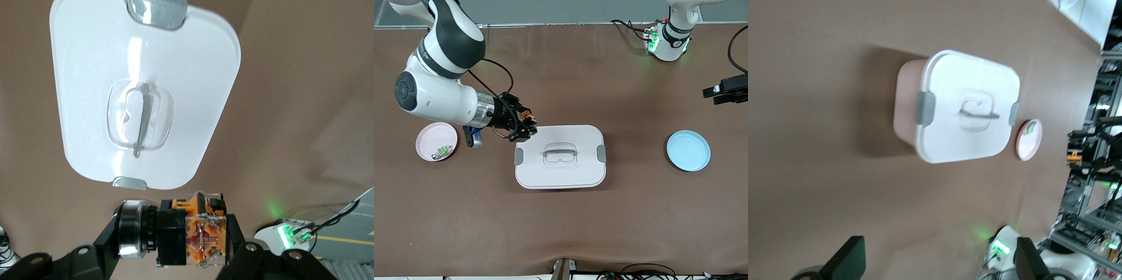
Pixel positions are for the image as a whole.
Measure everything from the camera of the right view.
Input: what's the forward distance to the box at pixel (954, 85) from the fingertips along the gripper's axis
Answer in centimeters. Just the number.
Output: 39.4
